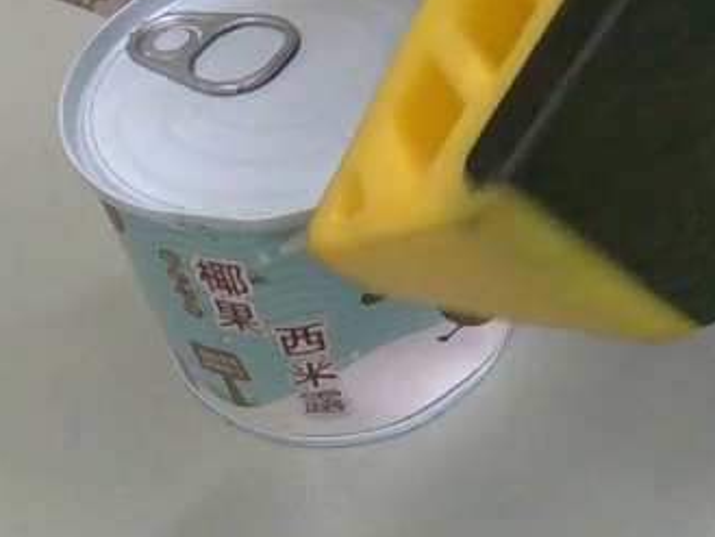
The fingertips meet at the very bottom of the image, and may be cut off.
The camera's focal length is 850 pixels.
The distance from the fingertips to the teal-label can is 4.1 cm.
